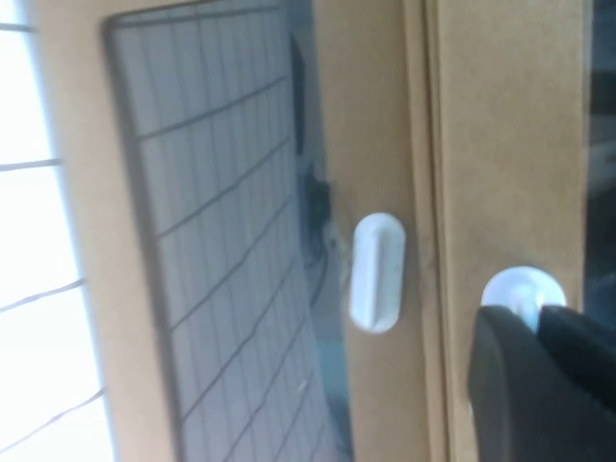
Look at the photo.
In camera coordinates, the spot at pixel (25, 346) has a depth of 9.0 inches.
